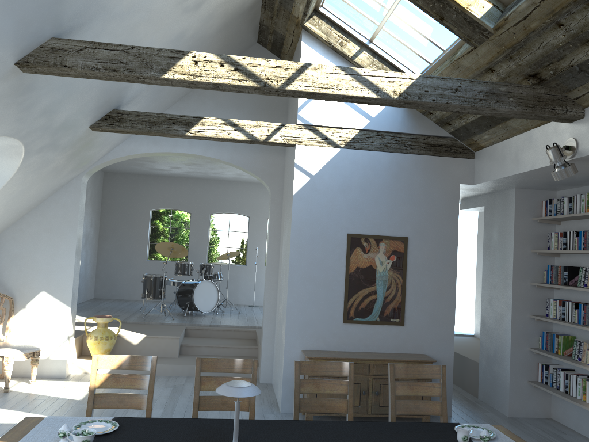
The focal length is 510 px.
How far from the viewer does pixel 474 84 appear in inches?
165

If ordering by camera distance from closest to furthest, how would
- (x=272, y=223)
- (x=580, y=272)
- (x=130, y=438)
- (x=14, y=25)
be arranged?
1. (x=130, y=438)
2. (x=14, y=25)
3. (x=580, y=272)
4. (x=272, y=223)

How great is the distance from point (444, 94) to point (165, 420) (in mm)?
3201

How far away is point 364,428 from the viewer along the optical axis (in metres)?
3.23

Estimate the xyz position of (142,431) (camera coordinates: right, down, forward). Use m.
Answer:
(-0.88, 1.22, 2.97)

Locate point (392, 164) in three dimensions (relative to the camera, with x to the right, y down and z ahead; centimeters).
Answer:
(118, -67, 612)

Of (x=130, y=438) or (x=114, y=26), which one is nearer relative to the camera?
(x=130, y=438)

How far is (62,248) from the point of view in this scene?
6822mm

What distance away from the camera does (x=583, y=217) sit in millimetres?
5577

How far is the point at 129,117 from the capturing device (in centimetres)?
579

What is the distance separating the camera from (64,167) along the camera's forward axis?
6.28 metres

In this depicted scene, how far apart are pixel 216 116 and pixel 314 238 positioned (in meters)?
2.45

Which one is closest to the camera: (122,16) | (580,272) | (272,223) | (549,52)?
(549,52)

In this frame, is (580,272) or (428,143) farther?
(428,143)

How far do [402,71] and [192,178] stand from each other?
7173 mm

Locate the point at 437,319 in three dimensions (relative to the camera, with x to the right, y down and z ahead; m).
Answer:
(1.70, 1.17, 6.08)

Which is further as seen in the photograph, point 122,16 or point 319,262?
point 319,262

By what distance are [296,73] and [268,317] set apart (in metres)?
4.00

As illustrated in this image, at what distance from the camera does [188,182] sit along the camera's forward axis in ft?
39.9

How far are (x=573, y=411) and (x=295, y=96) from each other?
15.7 feet

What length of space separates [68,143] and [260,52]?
118 inches

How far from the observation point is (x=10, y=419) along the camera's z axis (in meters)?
5.10

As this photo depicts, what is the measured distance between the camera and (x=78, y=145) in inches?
236
